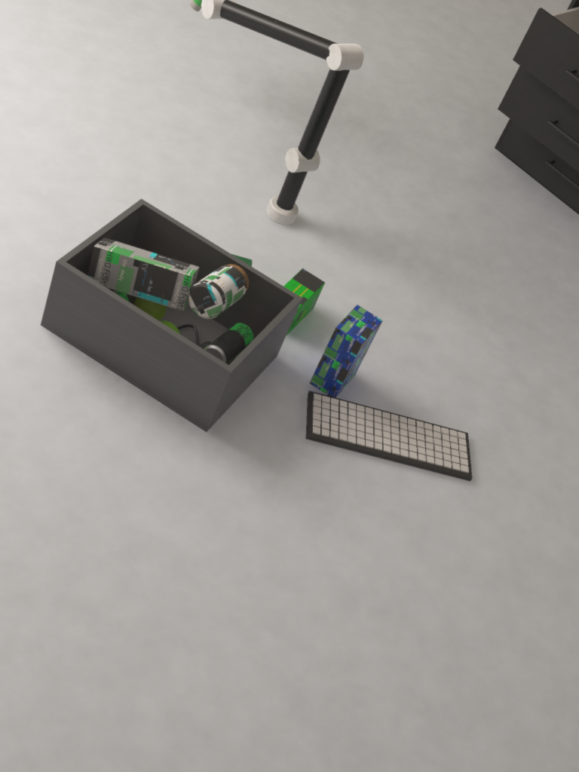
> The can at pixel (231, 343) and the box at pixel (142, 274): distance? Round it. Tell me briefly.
My estimate is 0.2 meters.
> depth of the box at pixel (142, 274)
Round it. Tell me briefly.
About 2.3 meters from the camera.
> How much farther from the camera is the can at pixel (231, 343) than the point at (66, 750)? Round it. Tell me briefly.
About 0.6 meters.
